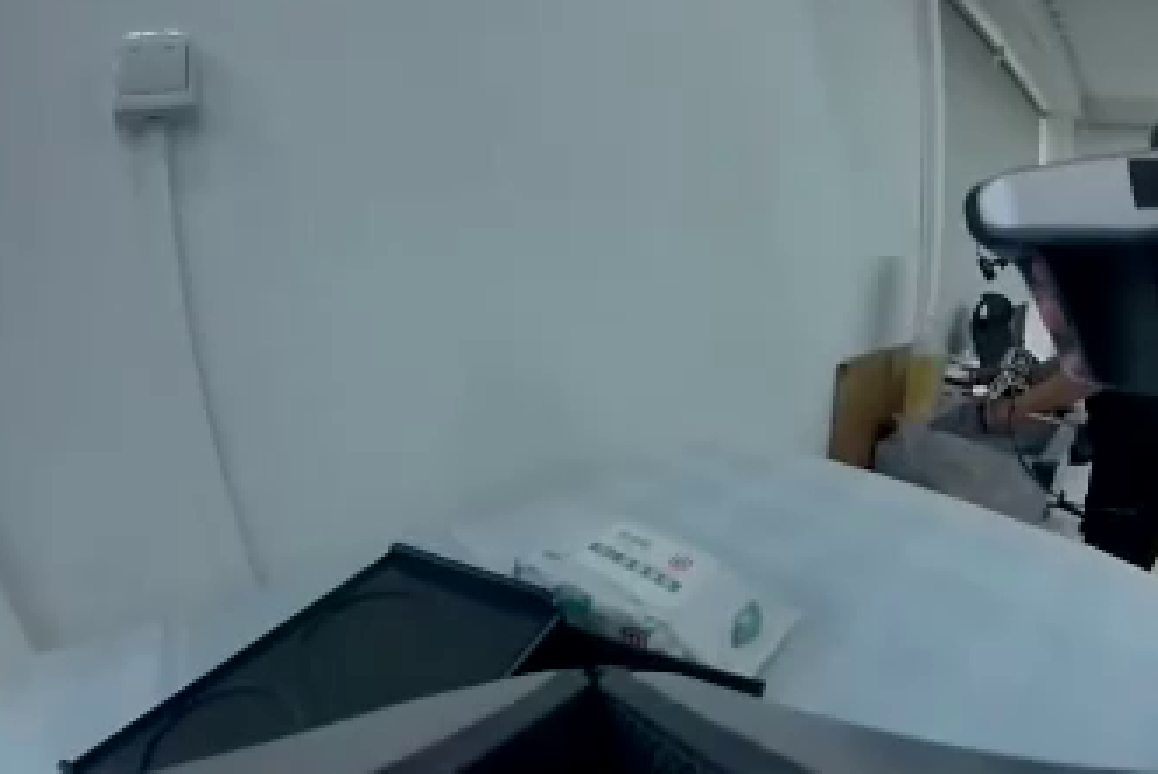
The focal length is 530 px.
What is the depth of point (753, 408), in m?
1.10
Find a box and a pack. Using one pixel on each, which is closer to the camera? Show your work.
Box: at (292, 667), depth ≈ 26.0 cm
Pack: at (659, 586), depth ≈ 34.1 cm
Compare the depths: 26.0 < 34.1
Closer to the camera: box
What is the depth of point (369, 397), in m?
0.62
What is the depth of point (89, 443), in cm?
43.7
